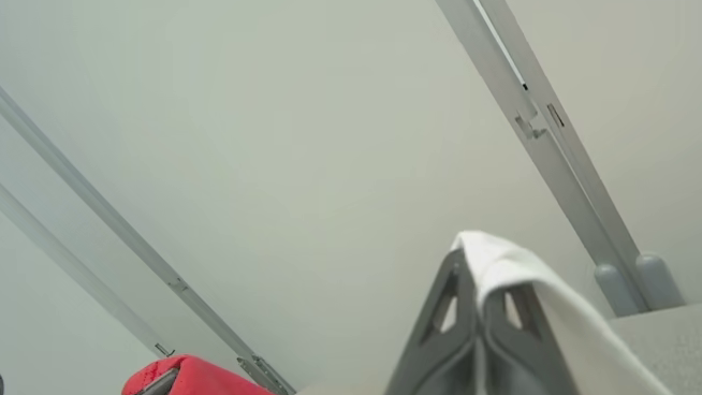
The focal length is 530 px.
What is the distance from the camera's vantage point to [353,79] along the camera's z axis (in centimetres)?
79.5

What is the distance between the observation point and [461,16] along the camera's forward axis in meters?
0.653

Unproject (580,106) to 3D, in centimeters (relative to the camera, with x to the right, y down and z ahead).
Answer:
(28.4, -11.4, 62.5)

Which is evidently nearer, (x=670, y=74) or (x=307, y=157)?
(x=670, y=74)

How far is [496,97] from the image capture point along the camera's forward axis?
2.238 ft

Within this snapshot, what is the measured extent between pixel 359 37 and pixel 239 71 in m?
0.240

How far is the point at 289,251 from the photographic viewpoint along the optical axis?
1.109 meters

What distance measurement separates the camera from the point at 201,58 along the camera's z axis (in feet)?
3.063

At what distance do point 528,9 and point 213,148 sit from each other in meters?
0.647

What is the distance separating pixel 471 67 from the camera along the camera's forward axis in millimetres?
680

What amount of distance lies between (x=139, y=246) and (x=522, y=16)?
1074mm

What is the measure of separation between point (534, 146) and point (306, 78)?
0.360 metres

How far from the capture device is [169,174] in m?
1.164

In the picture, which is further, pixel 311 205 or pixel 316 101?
pixel 311 205

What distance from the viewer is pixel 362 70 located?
77.6 centimetres

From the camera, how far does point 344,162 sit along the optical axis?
89.5 cm

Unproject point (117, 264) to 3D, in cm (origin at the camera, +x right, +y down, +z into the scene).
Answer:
(-55.7, 16.7, 142.2)

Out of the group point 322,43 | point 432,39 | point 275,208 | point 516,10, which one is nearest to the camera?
point 516,10

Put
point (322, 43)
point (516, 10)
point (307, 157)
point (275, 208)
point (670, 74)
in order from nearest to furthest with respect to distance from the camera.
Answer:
1. point (670, 74)
2. point (516, 10)
3. point (322, 43)
4. point (307, 157)
5. point (275, 208)

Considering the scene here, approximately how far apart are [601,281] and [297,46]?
1.868ft

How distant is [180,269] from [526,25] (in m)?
1.038

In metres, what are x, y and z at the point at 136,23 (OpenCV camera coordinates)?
(-0.342, -0.284, 0.962)

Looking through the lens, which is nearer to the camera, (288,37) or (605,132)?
(605,132)
